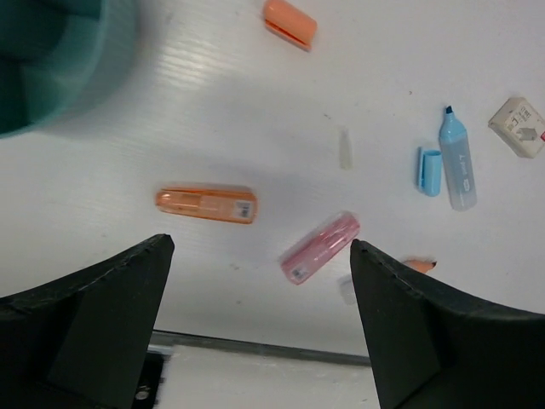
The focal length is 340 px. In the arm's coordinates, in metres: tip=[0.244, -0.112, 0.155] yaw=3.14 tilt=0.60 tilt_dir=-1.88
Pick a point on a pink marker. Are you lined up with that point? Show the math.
Pink marker: at (328, 239)
Where the gripper would land if it went straight down: (232, 174)
Gap right in the picture ~ 0.086 m
Gap up in the picture ~ -0.063 m
Picture right, in the arm's axes = (cos(yaw), sin(yaw)) = (cos(3.14), sin(3.14)) = (-1.000, 0.002)
Picture up, in the arm's axes = (-sin(yaw), cos(yaw)) = (-0.002, -1.000)
Move = gap right * picture right + gap up * picture up = 0.086 * (-1.000, 0.002) + (-0.063) * (-0.002, -1.000) = (-0.086, 0.063) m
Goal = tip + move = (0.244, -0.112) + (-0.086, 0.063) = (0.158, -0.049) m
Length of the move = sqrt((-0.086)**2 + 0.063**2) = 0.107 m
Lined up (within 0.02 m)? 0.107 >= 0.02, so no
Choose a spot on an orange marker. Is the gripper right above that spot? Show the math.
Orange marker: at (224, 204)
Where the gripper would land if it went straight down: (232, 174)
Gap right in the picture ~ -0.009 m
Gap up in the picture ~ -0.022 m
Picture right, in the arm's axes = (cos(yaw), sin(yaw)) = (cos(3.14), sin(3.14)) = (-1.000, 0.002)
Picture up, in the arm's axes = (-sin(yaw), cos(yaw)) = (-0.002, -1.000)
Move = gap right * picture right + gap up * picture up = -0.009 * (-1.000, 0.002) + (-0.022) * (-0.002, -1.000) = (0.009, 0.022) m
Goal = tip + move = (0.244, -0.112) + (0.009, 0.022) = (0.253, -0.090) m
Length of the move = sqrt(0.009**2 + 0.022**2) = 0.024 m
Lined up (within 0.02 m)? 0.024 >= 0.02, so no
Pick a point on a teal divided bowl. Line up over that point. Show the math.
Teal divided bowl: at (66, 50)
Where the gripper would land if it went straight down: (232, 174)
Gap right in the picture ~ -0.108 m
Gap up in the picture ~ 0.094 m
Picture right, in the arm's axes = (cos(yaw), sin(yaw)) = (cos(3.14), sin(3.14)) = (-1.000, 0.002)
Picture up, in the arm's axes = (-sin(yaw), cos(yaw)) = (-0.002, -1.000)
Move = gap right * picture right + gap up * picture up = -0.108 * (-1.000, 0.002) + 0.094 * (-0.002, -1.000) = (0.108, -0.094) m
Goal = tip + move = (0.244, -0.112) + (0.108, -0.094) = (0.352, -0.206) m
Length of the move = sqrt(0.108**2 + (-0.094)**2) = 0.143 m
Already lined up (within 0.02 m)? 0.143 >= 0.02, so no
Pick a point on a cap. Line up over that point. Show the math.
Cap: at (430, 159)
Where the gripper would land if it went straight down: (232, 174)
Gap right in the picture ~ 0.176 m
Gap up in the picture ~ 0.011 m
Picture right, in the arm's axes = (cos(yaw), sin(yaw)) = (cos(3.14), sin(3.14)) = (-1.000, 0.002)
Picture up, in the arm's axes = (-sin(yaw), cos(yaw)) = (-0.002, -1.000)
Move = gap right * picture right + gap up * picture up = 0.176 * (-1.000, 0.002) + 0.011 * (-0.002, -1.000) = (-0.176, -0.011) m
Goal = tip + move = (0.244, -0.112) + (-0.176, -0.011) = (0.068, -0.123) m
Length of the move = sqrt((-0.176)**2 + (-0.011)**2) = 0.176 m
Already lined up (within 0.02 m)? 0.176 >= 0.02, so no
